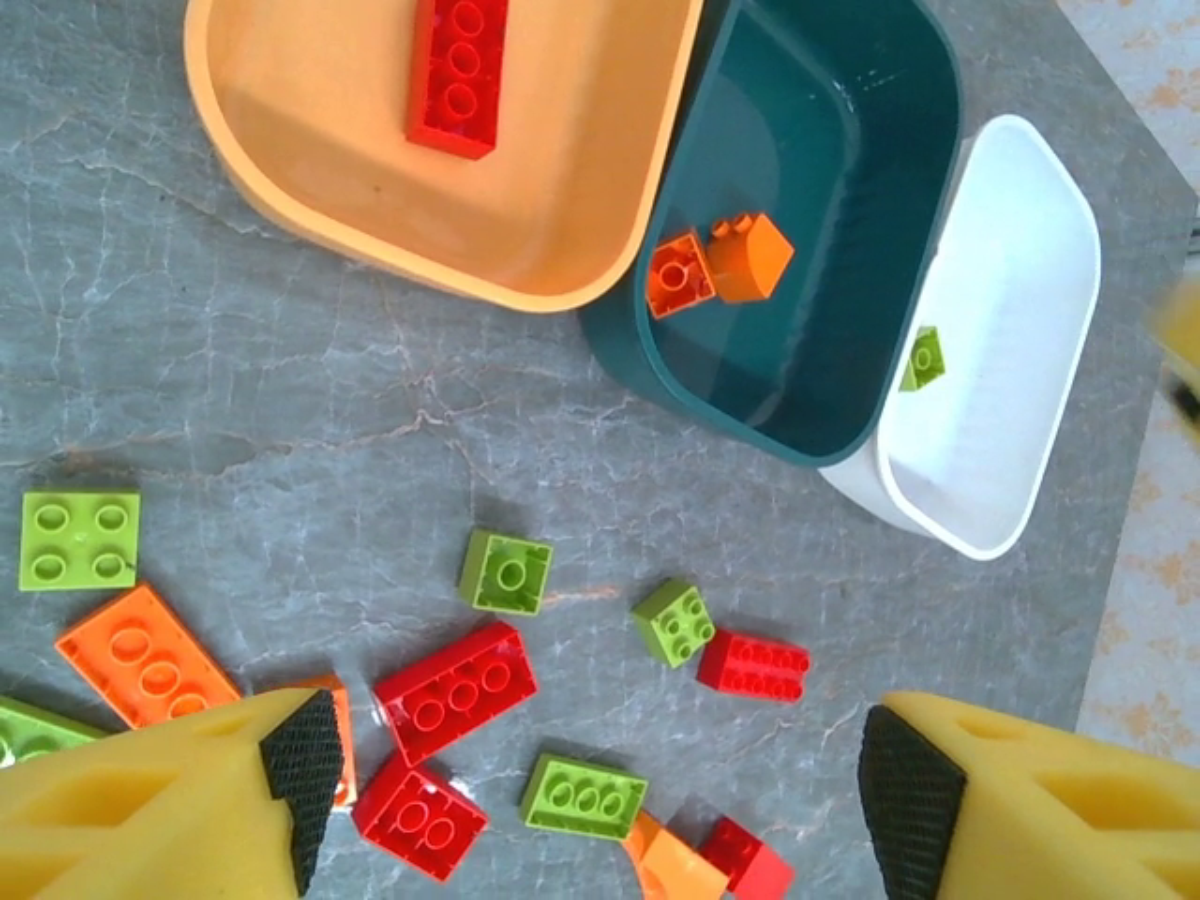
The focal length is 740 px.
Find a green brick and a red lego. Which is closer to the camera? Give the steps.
Green brick: at (77, 535), depth ≈ 23.8 cm
Red lego: at (452, 692), depth ≈ 31.0 cm
Depths: 23.8 < 31.0
Closer: green brick
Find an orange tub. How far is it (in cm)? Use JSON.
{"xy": [535, 225], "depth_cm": 33.1}
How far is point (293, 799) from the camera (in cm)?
8.1
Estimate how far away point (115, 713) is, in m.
0.263
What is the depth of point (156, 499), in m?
0.265
